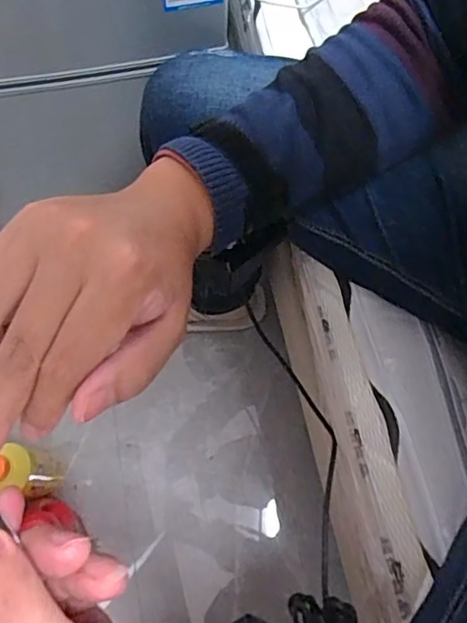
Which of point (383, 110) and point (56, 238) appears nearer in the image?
point (56, 238)

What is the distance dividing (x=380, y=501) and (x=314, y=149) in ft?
1.045

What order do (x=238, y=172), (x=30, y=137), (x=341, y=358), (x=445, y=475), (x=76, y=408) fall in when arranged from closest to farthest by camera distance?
1. (x=76, y=408)
2. (x=238, y=172)
3. (x=445, y=475)
4. (x=341, y=358)
5. (x=30, y=137)

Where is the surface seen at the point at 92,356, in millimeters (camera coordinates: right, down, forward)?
(-60, 17, 250)

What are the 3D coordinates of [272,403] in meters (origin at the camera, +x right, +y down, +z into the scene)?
(0.065, 0.140, 0.966)

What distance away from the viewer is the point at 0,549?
0.804ft

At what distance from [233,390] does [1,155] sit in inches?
21.19

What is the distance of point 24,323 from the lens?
244 millimetres

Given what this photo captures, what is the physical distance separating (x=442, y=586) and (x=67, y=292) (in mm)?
351

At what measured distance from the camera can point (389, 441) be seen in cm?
50.0

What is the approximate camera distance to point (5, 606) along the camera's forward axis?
233 mm

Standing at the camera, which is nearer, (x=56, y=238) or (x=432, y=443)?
(x=56, y=238)

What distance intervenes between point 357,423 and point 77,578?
322mm

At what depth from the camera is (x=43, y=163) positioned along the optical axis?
92.0 cm

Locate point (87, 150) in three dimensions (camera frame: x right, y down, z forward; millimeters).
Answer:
(-252, -280, 928)

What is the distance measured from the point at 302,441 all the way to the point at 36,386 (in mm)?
748

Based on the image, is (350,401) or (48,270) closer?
(48,270)

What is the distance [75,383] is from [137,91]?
712 millimetres

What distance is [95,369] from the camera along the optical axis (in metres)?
0.253

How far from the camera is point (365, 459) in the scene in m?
0.526

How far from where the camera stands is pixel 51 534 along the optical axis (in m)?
0.263

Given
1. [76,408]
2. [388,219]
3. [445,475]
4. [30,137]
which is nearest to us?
[76,408]

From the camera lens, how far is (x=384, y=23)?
0.357 m
